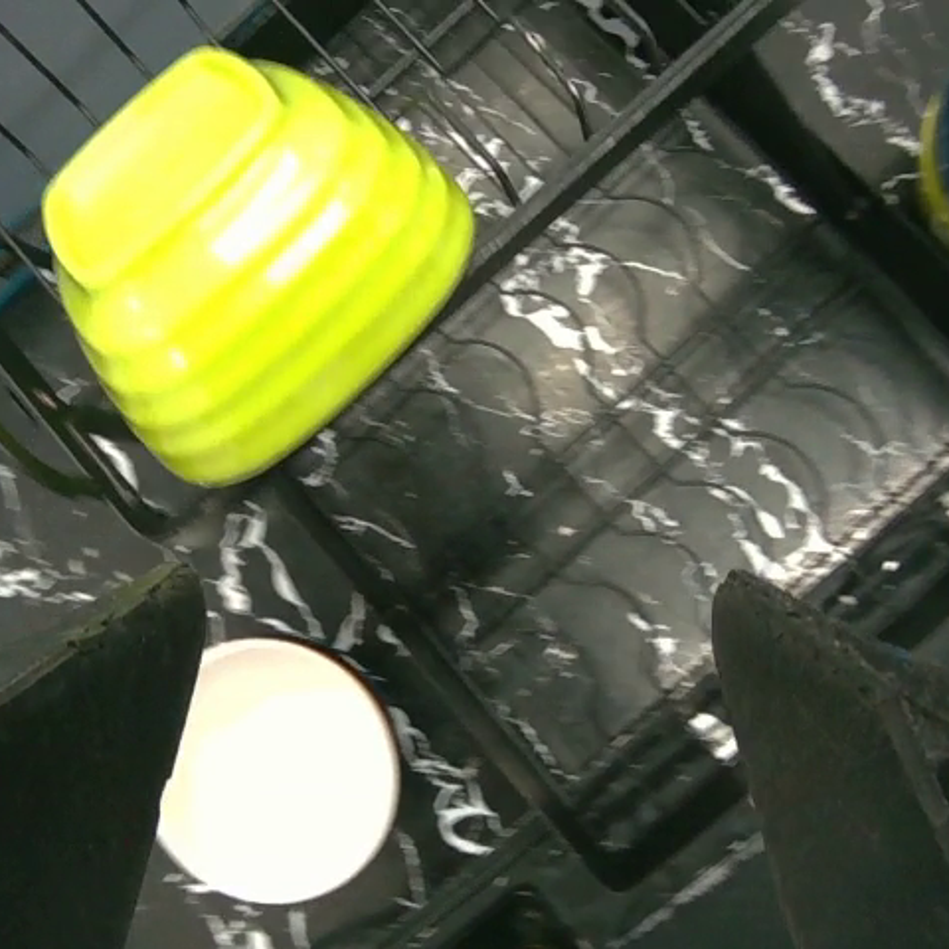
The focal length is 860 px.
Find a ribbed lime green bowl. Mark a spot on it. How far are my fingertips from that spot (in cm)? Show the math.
Where the fingertips would meet: at (455, 584), depth ≈ 14.9 cm
Ribbed lime green bowl: at (259, 222), depth ≈ 17.2 cm
Ahead = object depth - fingertip depth = 17.2 - 14.9 = 2.3 cm
Right of the fingertips ≈ -4.0 cm
Down from the fingertips ≈ -7.0 cm
Distance = sqrt(ahead^2 + right^2 + down^2) = sqrt(2.3^2 + (-4.0)^2 + (-7.0)^2) = 8.4 cm
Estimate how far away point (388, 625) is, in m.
0.439
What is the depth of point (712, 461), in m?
0.427
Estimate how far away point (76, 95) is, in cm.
43.6
